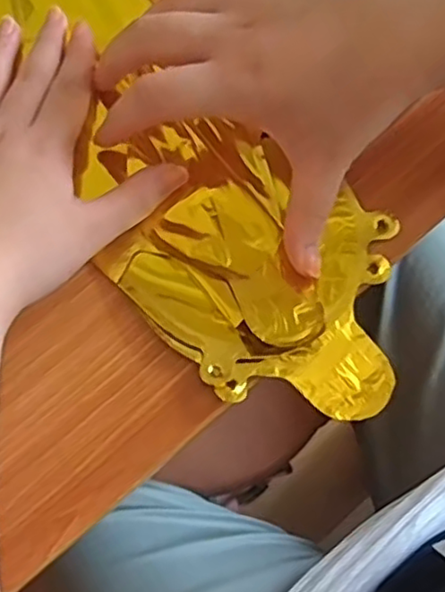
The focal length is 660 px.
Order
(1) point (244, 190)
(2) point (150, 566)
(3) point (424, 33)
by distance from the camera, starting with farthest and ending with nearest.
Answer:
(2) point (150, 566) > (1) point (244, 190) > (3) point (424, 33)

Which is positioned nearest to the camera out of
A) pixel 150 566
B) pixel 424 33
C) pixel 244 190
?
pixel 424 33

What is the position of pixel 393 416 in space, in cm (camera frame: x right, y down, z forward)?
(13.8, 9.9, 55.1)

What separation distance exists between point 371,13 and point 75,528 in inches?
9.83

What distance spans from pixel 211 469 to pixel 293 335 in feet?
1.044

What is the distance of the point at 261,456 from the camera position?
592 mm

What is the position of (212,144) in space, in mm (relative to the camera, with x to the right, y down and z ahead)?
(-6, -76, 336)

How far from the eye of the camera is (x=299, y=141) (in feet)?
0.982

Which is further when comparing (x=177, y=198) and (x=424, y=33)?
(x=177, y=198)

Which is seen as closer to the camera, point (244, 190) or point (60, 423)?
point (60, 423)

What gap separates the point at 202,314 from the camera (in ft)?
1.033

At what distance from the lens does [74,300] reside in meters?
0.317

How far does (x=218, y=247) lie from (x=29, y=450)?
0.427ft

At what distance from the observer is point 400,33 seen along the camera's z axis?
27.3cm

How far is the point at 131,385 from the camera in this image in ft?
1.000

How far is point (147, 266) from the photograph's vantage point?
321 millimetres

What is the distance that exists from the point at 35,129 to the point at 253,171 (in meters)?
0.109

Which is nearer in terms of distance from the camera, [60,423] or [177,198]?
[60,423]

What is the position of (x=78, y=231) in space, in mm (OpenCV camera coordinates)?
(-66, -29, 298)

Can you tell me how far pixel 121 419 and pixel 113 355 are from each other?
0.030 meters

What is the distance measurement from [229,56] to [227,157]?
2.35 inches

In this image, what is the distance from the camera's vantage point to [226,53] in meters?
0.288

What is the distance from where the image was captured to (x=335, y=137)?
0.297m
